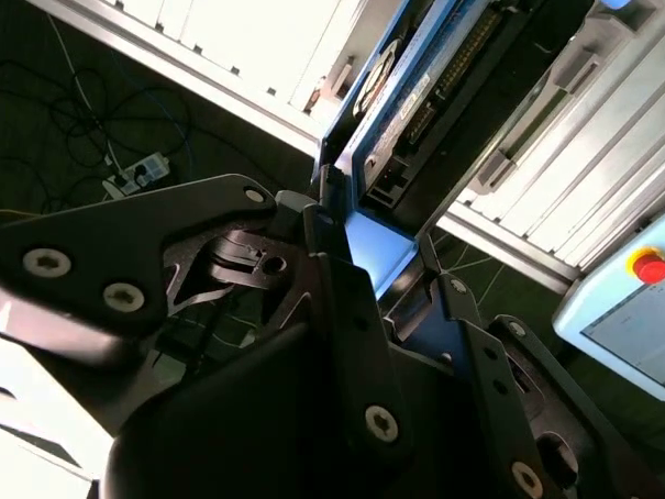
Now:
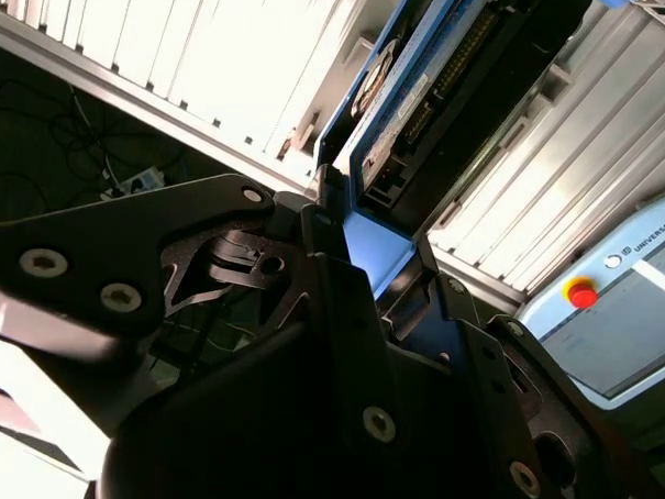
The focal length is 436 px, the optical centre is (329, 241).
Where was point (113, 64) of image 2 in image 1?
[117, 1]
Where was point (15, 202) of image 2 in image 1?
[14, 190]
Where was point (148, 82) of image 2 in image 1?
[158, 23]
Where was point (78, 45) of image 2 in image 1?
out of view
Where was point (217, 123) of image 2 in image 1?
[235, 71]
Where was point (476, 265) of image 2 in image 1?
[524, 237]
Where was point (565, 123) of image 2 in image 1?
[638, 67]
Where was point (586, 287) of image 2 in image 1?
[656, 258]
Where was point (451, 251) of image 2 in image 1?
[497, 220]
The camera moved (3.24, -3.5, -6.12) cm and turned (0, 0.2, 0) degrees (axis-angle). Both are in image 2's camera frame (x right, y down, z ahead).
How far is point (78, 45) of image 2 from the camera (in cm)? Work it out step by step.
Same point in image 1: out of view, so can't triangulate
Estimated depth ~ 45.5 cm
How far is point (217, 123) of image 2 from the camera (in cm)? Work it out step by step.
Same point in image 1: (235, 71)
Lens distortion: small
Corrected for the turn = (235, 71) rotated by (0, -0.2, 0) degrees = (233, 71)
Parallax in y = 71 - 123 = -52 px
Pixels from centre = 71 - 241 = -170 px
Depth = (focal length * move down - pixels from centre * move ahead) / parallax = (436 * (-3.5) - (-170) * (-6.12)) / (-52) = (-1526 - 1040.4) / (-52) = -2566.4 / (-52) = 49.4 cm
